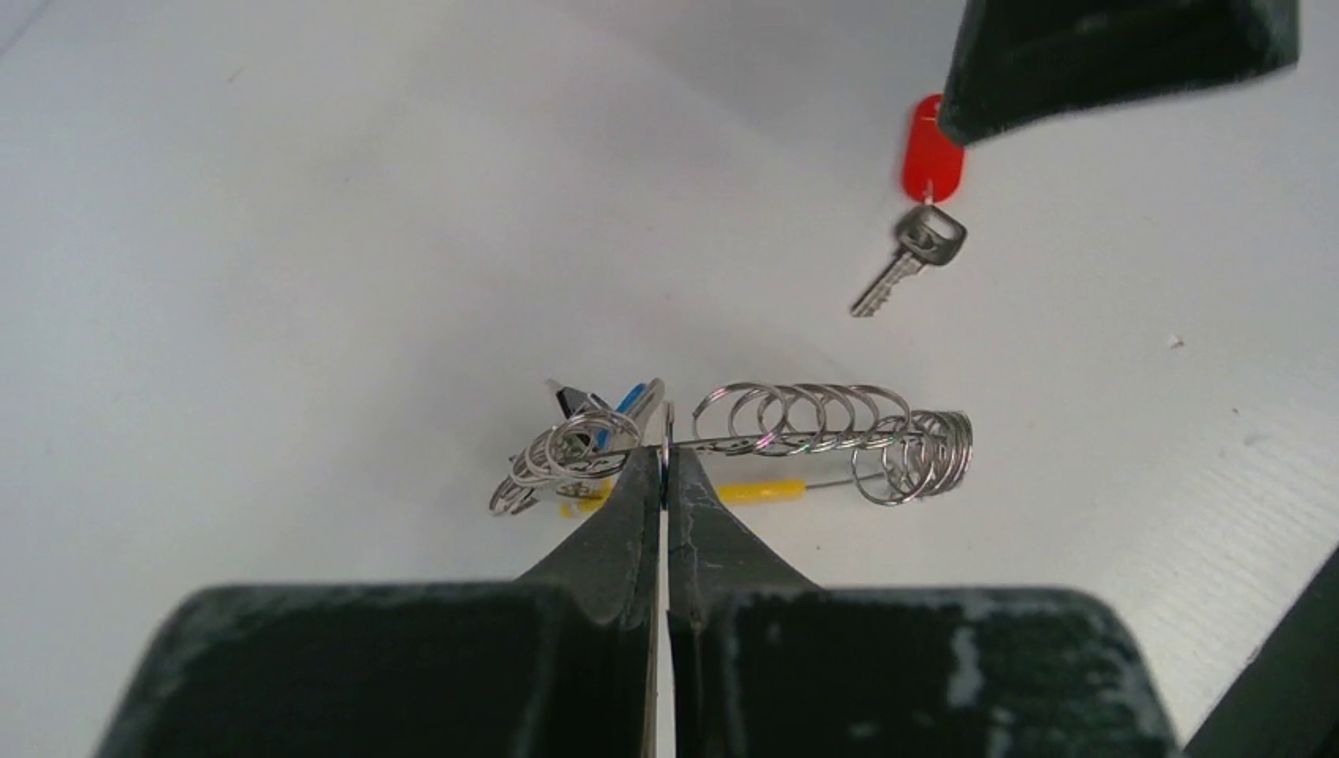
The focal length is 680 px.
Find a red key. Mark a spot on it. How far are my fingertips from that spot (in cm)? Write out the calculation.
Where the fingertips would meet: pixel (664, 463), depth ≈ 14.9 cm
Red key: pixel (932, 165), depth ≈ 26.5 cm
Ahead = object depth - fingertip depth = 26.5 - 14.9 = 11.6 cm
Right of the fingertips ≈ 10.3 cm
Down from the fingertips ≈ -10.3 cm
Straight-line distance = √(ahead² + right² + down²) = √(11.6² + 10.3² + (-10.3)²) = 18.6 cm
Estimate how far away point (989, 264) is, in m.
0.254
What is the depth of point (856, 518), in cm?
24.4
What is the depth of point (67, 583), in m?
0.323
